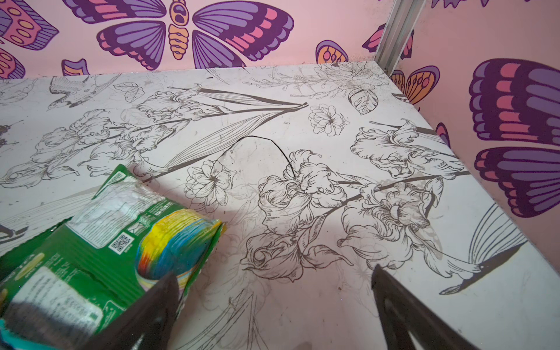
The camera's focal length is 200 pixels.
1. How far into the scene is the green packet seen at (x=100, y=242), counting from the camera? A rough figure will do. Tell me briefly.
140mm.
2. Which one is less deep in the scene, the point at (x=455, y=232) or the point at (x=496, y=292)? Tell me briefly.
The point at (x=496, y=292), by the look of it.
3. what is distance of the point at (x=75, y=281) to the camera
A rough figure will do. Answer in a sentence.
It's roughly 127mm from the lens.
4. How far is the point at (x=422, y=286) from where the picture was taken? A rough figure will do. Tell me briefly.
158mm, roughly.
